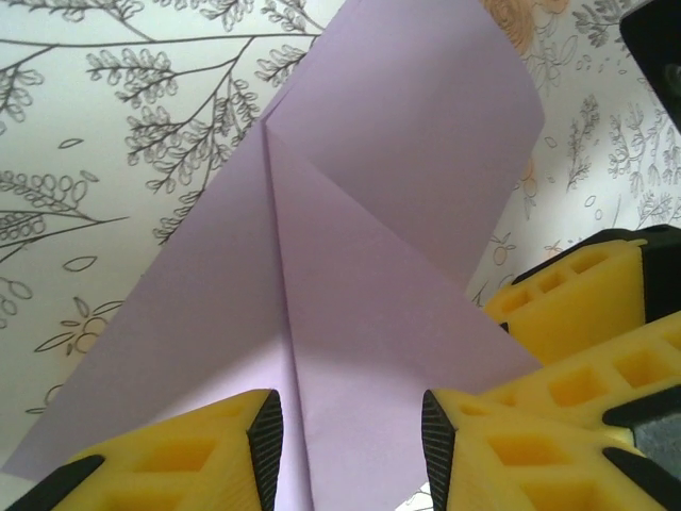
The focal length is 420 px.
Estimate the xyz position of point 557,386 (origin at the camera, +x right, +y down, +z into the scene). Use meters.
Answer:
(0.046, 0.028, 0.089)

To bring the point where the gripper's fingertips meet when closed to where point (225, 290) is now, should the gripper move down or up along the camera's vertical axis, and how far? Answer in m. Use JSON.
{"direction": "up", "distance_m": 0.025}

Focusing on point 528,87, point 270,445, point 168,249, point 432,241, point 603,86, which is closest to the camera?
point 270,445

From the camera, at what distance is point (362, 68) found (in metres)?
0.135

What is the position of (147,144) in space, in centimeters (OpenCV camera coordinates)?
(-4.9, -2.8, 10.2)

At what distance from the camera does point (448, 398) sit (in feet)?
0.269

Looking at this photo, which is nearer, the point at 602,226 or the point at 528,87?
the point at 528,87

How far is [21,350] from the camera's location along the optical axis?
0.090 m

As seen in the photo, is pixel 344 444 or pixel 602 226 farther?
pixel 602 226

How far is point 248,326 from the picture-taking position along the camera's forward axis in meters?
0.118

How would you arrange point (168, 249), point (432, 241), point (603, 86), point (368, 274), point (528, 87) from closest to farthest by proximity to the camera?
point (168, 249) → point (368, 274) → point (432, 241) → point (528, 87) → point (603, 86)

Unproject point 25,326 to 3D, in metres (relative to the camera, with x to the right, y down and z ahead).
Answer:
(-0.070, 0.015, 0.090)

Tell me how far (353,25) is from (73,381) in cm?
12.9

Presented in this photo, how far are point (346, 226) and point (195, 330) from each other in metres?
0.053

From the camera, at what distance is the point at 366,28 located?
136 mm

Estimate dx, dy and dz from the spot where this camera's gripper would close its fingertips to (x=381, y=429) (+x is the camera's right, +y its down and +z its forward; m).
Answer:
(0.010, 0.021, 0.038)

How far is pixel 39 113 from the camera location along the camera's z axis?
0.090m

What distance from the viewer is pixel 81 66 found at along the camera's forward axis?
94mm

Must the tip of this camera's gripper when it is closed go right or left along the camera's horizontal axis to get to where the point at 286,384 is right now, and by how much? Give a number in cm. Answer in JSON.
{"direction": "left", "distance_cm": 1.9}

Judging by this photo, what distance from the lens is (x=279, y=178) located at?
0.121 m

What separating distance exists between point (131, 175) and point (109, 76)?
0.023 meters

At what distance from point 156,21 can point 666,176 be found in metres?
0.305

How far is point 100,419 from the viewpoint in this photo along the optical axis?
99mm

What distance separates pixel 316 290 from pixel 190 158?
5.1 cm

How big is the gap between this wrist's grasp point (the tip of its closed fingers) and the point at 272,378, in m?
0.037

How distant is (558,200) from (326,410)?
0.150 m
